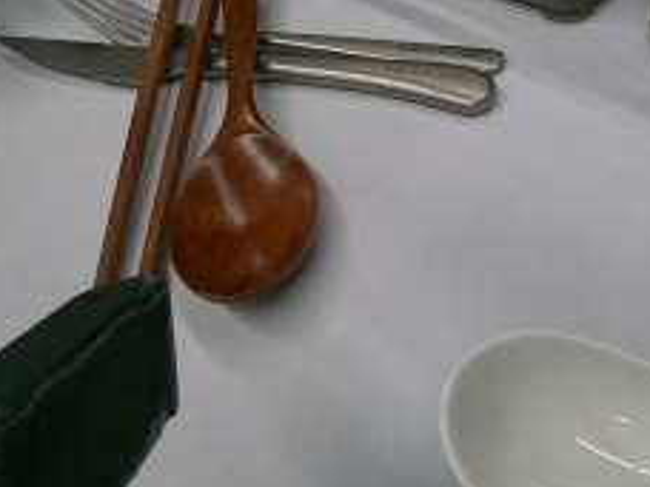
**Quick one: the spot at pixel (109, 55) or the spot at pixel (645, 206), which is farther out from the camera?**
The spot at pixel (109, 55).

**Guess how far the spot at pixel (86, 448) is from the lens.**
0.067m.

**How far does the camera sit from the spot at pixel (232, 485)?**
0.138m.

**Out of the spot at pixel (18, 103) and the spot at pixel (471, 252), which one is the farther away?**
The spot at pixel (18, 103).

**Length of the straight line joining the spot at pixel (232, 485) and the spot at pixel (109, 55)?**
0.198m.

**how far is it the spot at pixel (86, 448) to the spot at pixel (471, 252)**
0.114m.

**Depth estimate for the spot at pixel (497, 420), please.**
0.116m.

